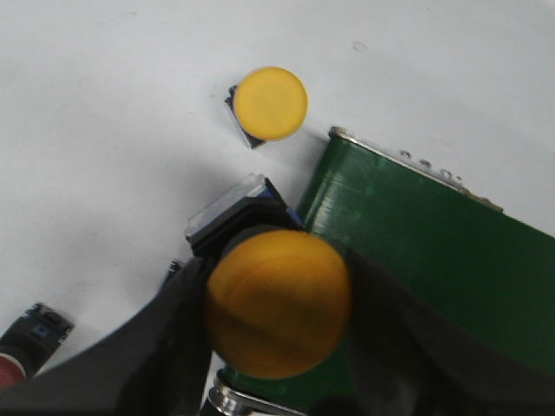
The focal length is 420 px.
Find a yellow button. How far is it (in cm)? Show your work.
Position in the image: (270, 100)
Edge pixels: (257, 70), (284, 137)
Size in the image = sqrt((284 - 257)**2 + (137 - 70)**2) = 72 px
Actual size ~ 3.7 cm
Distance from the camera = focal length * actual size / size in the image = 420 * 3.7 / 72 = 21.6 cm
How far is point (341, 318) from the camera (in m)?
0.107
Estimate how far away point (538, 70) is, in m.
0.327
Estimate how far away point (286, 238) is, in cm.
10.8
